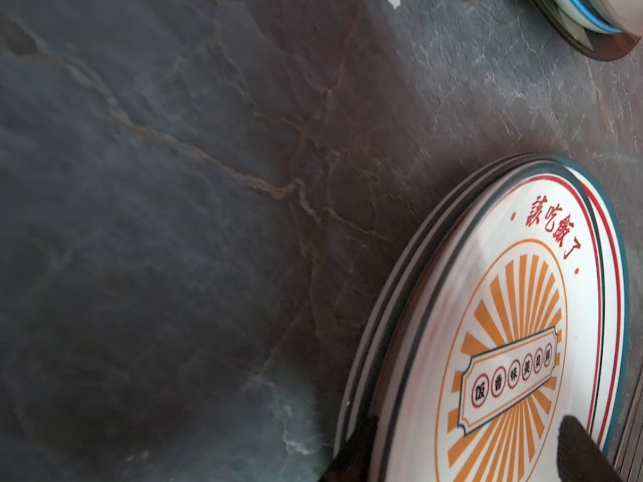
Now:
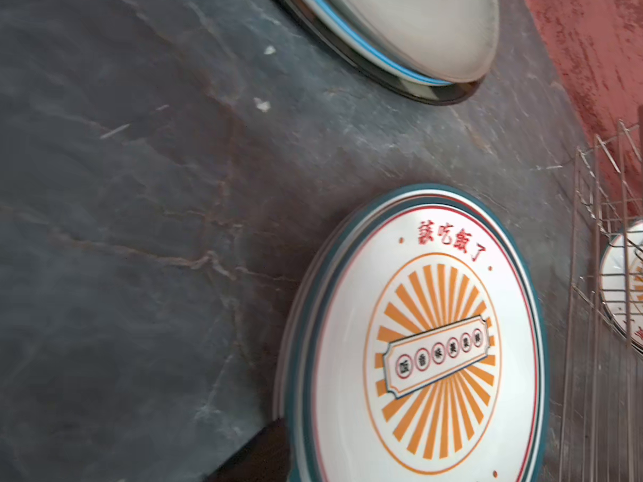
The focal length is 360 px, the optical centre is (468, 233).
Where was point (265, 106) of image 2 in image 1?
[396, 1]
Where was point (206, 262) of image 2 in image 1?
[290, 192]
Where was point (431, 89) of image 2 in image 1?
[586, 32]
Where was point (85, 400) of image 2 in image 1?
[116, 343]
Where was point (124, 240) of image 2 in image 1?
[197, 138]
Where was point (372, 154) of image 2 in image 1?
[498, 100]
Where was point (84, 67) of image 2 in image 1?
out of view
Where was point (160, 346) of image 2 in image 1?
[219, 290]
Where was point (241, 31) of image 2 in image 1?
out of view
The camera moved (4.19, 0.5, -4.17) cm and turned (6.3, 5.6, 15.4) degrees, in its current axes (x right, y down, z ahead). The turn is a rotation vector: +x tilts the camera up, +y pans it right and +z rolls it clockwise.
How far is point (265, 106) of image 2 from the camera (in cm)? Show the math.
Match in image 1: (396, 1)
Lens distortion: small, but non-square pixels can throw off triangulation
Estimated depth ≈ 17.3 cm
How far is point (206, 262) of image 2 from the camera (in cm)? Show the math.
Match in image 1: (290, 192)
Lens distortion: small
Without the rotation = (290, 192) rotated by (-6.3, -5.6, -15.4) degrees = (245, 286)
Disparity in x = 245 − 206 = 39 px
Pixels from centre = 245 − 468 = -223 px
Depth = (focal length × move right − pixels from centre × move ahead) ÷ disparity = (360 × 4.19 − (-223) × (-4.17)) ÷ 39 = (1508.4 − 929.91) ÷ 39 = 578.49 ÷ 39 = 14.8 cm
